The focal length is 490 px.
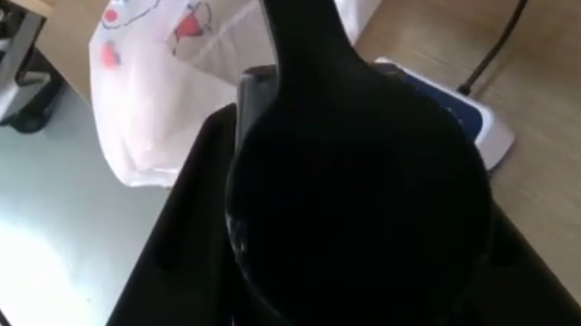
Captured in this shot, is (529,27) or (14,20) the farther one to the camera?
(14,20)

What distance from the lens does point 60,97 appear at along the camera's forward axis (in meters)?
1.891

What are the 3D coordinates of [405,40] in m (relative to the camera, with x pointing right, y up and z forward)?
(0.096, 0.102, 0.405)

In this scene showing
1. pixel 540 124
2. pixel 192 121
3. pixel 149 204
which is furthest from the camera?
pixel 149 204

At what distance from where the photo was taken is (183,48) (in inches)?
20.85

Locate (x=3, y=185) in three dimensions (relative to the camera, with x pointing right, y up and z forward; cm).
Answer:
(-125.5, -9.8, 206.3)

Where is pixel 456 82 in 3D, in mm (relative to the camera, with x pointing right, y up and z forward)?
(128, 63, 378)

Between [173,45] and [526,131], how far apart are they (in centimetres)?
36.0

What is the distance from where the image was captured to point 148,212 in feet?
5.210

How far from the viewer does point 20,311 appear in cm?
184.3

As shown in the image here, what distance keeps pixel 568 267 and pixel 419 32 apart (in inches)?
8.12

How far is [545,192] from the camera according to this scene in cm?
33.0

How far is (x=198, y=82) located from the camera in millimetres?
510

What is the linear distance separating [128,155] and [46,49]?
0.353 m

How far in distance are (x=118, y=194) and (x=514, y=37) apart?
1.537m

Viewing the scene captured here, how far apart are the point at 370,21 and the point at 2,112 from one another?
1718 mm

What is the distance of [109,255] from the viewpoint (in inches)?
64.88

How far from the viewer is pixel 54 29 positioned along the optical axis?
0.704 m

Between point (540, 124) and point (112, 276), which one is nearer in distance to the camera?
point (540, 124)

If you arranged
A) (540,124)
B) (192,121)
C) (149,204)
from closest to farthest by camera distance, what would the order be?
(540,124) → (192,121) → (149,204)

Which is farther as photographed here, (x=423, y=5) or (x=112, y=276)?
(x=112, y=276)

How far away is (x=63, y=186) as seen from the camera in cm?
184.8
